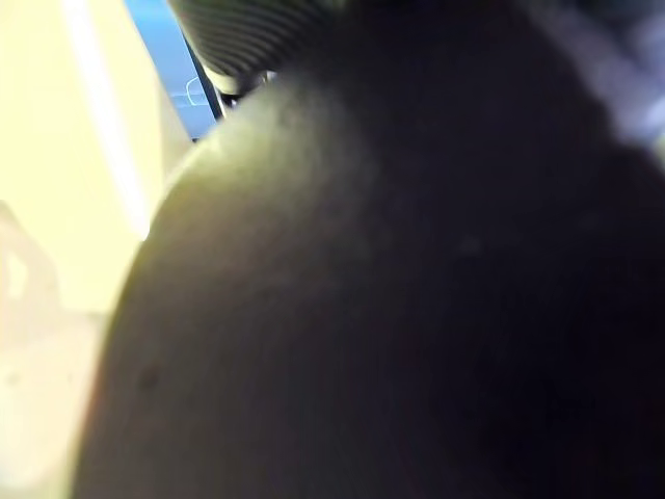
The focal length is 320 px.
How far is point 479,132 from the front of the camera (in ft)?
0.168

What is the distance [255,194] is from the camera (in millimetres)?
63

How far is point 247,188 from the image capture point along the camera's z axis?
0.211 ft

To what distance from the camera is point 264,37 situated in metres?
0.092

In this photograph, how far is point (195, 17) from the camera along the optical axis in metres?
0.095

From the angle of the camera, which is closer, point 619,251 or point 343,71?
point 619,251

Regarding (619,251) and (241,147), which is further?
(241,147)

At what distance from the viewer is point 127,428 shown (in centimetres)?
9.2

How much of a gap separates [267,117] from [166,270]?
38mm

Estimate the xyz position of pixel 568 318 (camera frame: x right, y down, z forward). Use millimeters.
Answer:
(28, 6, 40)

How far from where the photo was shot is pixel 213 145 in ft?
0.234

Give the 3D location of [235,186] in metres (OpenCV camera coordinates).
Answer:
(-0.021, -0.017, 0.066)

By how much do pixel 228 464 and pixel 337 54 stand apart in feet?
0.249

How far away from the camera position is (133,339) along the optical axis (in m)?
0.068

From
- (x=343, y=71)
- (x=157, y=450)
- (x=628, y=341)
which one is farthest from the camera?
(x=157, y=450)

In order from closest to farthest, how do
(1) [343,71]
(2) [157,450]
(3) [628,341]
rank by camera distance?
1. (3) [628,341]
2. (1) [343,71]
3. (2) [157,450]

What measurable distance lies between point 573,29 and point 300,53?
5.0 cm

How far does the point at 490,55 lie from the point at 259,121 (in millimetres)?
44

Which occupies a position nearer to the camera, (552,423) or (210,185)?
(552,423)

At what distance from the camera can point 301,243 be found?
56 millimetres

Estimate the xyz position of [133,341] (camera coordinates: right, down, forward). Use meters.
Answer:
(-0.043, 0.015, 0.068)

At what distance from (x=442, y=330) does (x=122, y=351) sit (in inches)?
2.56

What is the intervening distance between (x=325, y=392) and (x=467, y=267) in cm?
2.7
